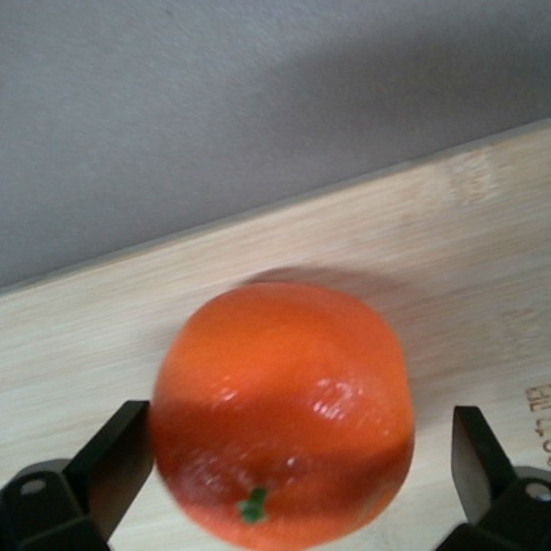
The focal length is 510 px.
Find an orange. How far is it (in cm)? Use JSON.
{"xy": [283, 414], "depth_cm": 12.3}
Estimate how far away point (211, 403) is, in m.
0.126
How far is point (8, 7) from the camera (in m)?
0.161
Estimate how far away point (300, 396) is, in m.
0.124
